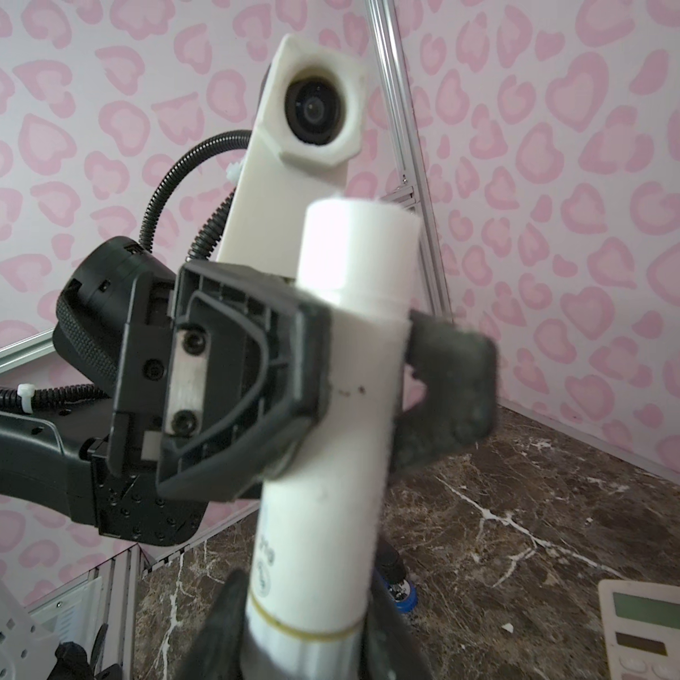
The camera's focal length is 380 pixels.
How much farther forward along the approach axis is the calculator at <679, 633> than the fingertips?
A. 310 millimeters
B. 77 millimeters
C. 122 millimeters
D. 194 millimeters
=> C. 122 millimeters
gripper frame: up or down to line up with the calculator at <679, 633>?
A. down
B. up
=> A. down
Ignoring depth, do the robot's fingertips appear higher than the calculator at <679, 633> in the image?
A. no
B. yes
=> B. yes
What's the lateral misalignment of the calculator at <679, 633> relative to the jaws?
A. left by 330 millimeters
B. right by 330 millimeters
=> B. right by 330 millimeters
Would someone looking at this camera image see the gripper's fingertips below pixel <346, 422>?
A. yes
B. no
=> A. yes
